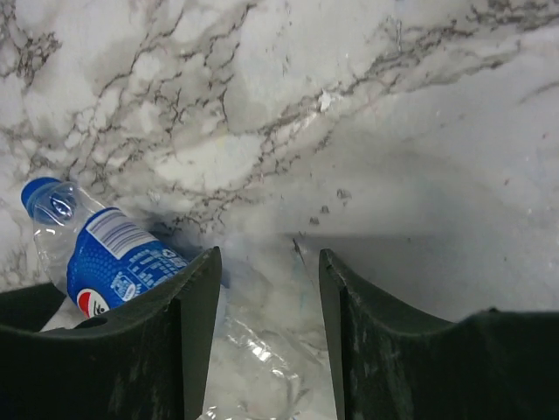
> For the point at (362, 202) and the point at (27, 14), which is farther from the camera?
The point at (27, 14).
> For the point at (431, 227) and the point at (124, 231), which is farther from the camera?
The point at (124, 231).
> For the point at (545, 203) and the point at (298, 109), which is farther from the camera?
The point at (298, 109).
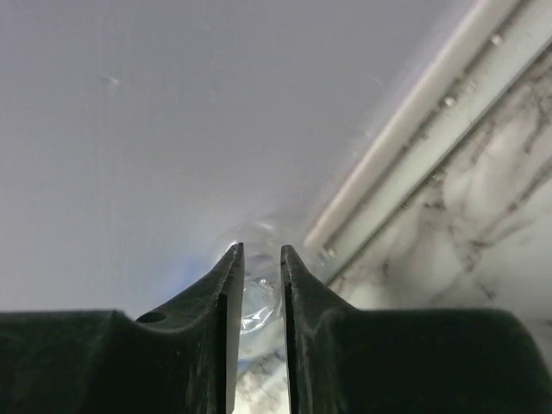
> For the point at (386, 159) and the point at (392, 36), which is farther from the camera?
The point at (386, 159).
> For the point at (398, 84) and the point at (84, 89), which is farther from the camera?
The point at (398, 84).
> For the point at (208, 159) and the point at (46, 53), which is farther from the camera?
The point at (208, 159).
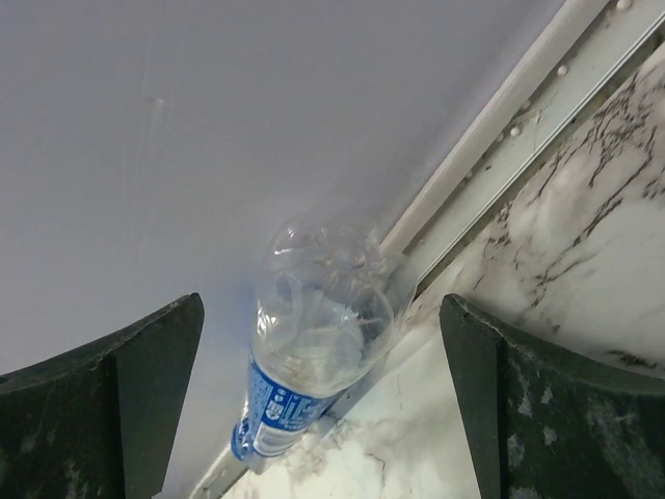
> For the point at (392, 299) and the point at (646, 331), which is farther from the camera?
The point at (392, 299).
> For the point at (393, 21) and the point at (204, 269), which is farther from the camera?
The point at (204, 269).
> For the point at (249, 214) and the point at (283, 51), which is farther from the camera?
The point at (249, 214).
